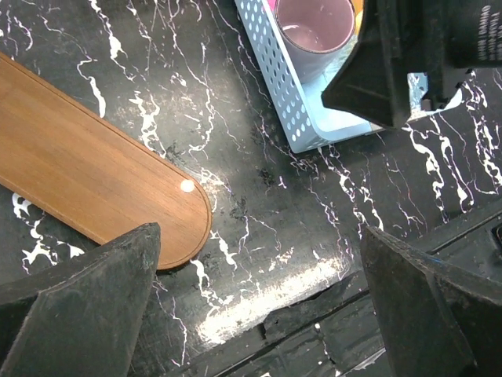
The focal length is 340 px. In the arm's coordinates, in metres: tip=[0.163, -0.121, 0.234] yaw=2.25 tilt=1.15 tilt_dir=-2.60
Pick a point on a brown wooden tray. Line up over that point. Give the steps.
Brown wooden tray: pixel (17, 129)
Going straight down, the gripper lands at: (199, 258)
Gap right in the picture ≈ -0.175 m
Gap up in the picture ≈ 0.111 m
Picture right, in the arm's axes = (cos(yaw), sin(yaw)) = (cos(2.25), sin(2.25)) = (-0.628, 0.778)
Picture up, in the arm's axes = (-sin(yaw), cos(yaw)) = (-0.778, -0.628)
Move = gap right × picture right + gap up × picture up = -0.175 × (-0.628, 0.778) + 0.111 × (-0.778, -0.628) = (0.024, -0.206) m
Target = tip + move = (0.163, -0.121) + (0.024, -0.206) = (0.187, -0.327) m
Length of the move = √(0.024² + (-0.206)²) = 0.207 m
Lined up already (within 0.02 m)? 0.207 ≥ 0.02, so no
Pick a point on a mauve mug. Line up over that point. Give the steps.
Mauve mug: pixel (315, 21)
Going straight down, the gripper lands at: (199, 258)
Gap right in the picture ≈ 0.111 m
Gap up in the picture ≈ 0.266 m
Picture right, in the arm's axes = (cos(yaw), sin(yaw)) = (cos(2.25), sin(2.25)) = (-0.628, 0.778)
Picture up, in the arm's axes = (-sin(yaw), cos(yaw)) = (-0.778, -0.628)
Move = gap right × picture right + gap up × picture up = 0.111 × (-0.628, 0.778) + 0.266 × (-0.778, -0.628) = (-0.277, -0.081) m
Target = tip + move = (0.163, -0.121) + (-0.277, -0.081) = (-0.114, -0.202) m
Length of the move = √((-0.277)² + (-0.081)²) = 0.289 m
Lined up already (within 0.02 m)? 0.289 ≥ 0.02, so no
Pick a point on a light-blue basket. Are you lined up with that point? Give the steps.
Light-blue basket: pixel (313, 122)
Going straight down, the gripper lands at: (199, 258)
Gap right in the picture ≈ 0.095 m
Gap up in the picture ≈ 0.129 m
Picture right, in the arm's axes = (cos(yaw), sin(yaw)) = (cos(2.25), sin(2.25)) = (-0.628, 0.778)
Picture up, in the arm's axes = (-sin(yaw), cos(yaw)) = (-0.778, -0.628)
Move = gap right × picture right + gap up × picture up = 0.095 × (-0.628, 0.778) + 0.129 × (-0.778, -0.628) = (-0.160, -0.007) m
Target = tip + move = (0.163, -0.121) + (-0.160, -0.007) = (0.003, -0.128) m
Length of the move = √((-0.160)² + (-0.007)²) = 0.160 m
Lined up (within 0.02 m)? 0.160 ≥ 0.02, so no
